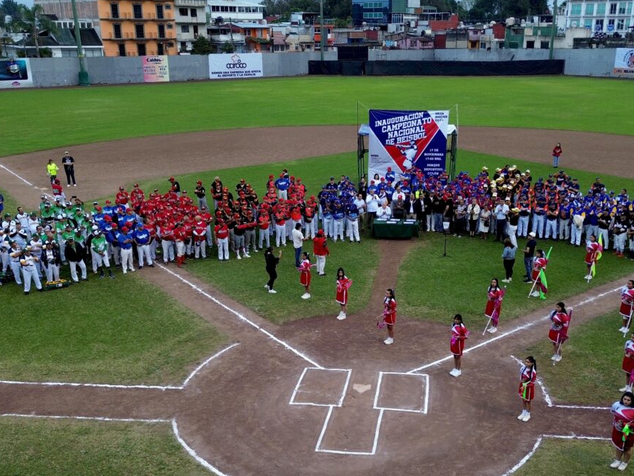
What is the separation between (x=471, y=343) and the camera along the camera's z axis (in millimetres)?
15389

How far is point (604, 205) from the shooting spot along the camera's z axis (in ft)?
70.5

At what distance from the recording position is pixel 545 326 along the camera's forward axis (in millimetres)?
16217

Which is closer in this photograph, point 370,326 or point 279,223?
point 370,326

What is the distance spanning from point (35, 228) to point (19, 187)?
11.8 metres

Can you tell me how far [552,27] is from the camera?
7865 cm

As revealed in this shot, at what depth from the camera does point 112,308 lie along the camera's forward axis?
18.3 meters

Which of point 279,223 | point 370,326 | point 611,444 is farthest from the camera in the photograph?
point 279,223

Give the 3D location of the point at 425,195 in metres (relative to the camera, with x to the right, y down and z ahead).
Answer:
(4.38, -1.70, 24.60)

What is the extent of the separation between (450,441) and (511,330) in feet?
17.8

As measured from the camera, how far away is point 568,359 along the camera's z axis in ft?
47.4

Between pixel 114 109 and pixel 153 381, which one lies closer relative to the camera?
pixel 153 381

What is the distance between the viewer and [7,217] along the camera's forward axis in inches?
859

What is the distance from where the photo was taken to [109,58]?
77603 mm

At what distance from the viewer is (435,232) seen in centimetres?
2470

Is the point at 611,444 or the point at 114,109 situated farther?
the point at 114,109

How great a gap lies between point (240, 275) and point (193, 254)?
115 inches

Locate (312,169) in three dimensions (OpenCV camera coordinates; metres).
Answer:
(-0.23, -3.75, 34.12)

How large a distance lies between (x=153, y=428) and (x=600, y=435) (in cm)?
878

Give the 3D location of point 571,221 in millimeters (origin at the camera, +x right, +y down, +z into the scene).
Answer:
(9536, -639, 22491)

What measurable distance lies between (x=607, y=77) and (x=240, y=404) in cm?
7788

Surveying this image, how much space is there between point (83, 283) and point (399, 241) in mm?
11228

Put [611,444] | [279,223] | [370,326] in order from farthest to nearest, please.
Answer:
[279,223], [370,326], [611,444]
